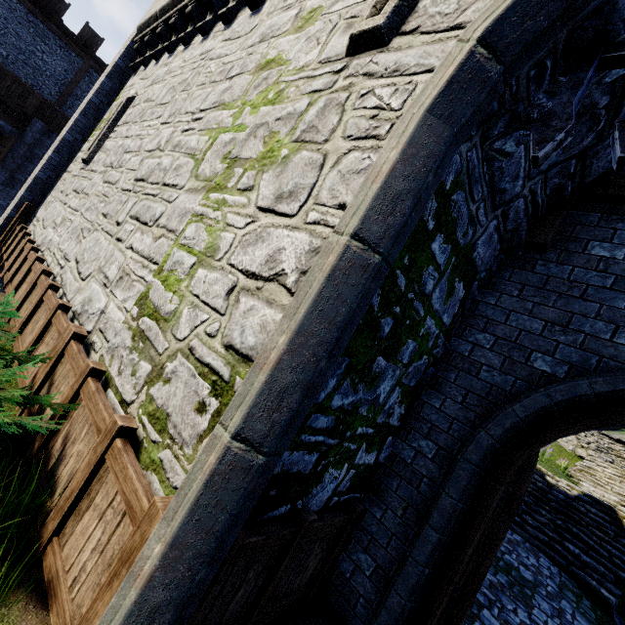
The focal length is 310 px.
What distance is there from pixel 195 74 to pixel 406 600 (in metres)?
8.75

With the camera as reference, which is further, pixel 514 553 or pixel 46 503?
pixel 514 553

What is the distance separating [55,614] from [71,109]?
28.0 meters

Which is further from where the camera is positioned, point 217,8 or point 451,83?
point 217,8

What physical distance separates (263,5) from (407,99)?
5184 mm

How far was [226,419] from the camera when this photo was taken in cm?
184

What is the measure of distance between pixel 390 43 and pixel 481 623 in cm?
785

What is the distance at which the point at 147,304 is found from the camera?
3414 millimetres

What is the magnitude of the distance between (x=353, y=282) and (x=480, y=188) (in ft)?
6.44

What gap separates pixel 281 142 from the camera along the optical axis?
10.6ft

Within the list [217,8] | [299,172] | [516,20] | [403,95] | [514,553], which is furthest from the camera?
[514,553]

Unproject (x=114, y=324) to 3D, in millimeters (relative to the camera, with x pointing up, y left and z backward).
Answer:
(-146, 2363, -3734)

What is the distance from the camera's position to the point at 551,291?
143 inches

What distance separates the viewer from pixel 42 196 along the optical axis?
1012 cm

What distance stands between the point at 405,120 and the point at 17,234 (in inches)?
451

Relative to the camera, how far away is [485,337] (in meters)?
3.82

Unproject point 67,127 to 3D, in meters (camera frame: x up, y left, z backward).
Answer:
(5.98, 7.90, -10.09)

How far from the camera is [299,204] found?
8.70 feet

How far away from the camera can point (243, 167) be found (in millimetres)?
3463

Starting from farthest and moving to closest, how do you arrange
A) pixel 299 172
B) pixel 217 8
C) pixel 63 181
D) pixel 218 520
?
1. pixel 63 181
2. pixel 217 8
3. pixel 299 172
4. pixel 218 520

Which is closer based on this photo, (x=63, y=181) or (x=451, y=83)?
(x=451, y=83)

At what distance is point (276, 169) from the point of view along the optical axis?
3070 millimetres

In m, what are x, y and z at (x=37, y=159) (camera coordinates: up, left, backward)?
(7.54, 13.57, -15.42)
